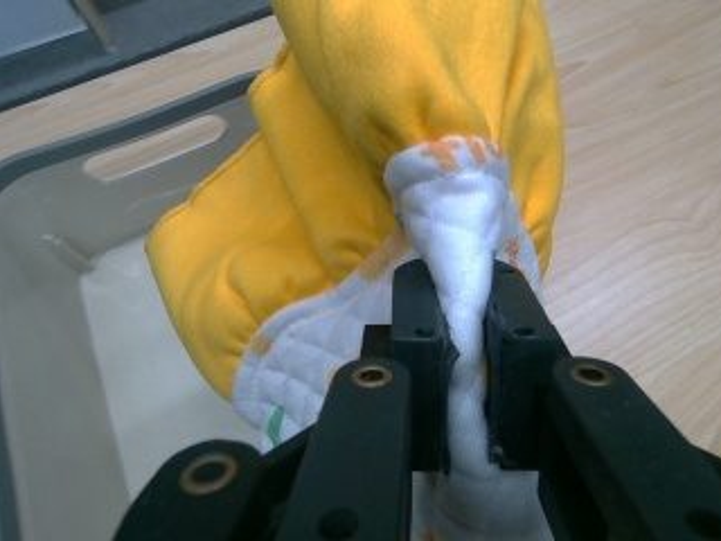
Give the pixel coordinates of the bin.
28,260

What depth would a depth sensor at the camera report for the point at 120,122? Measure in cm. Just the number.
27.8

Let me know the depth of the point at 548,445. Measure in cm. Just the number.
7.4

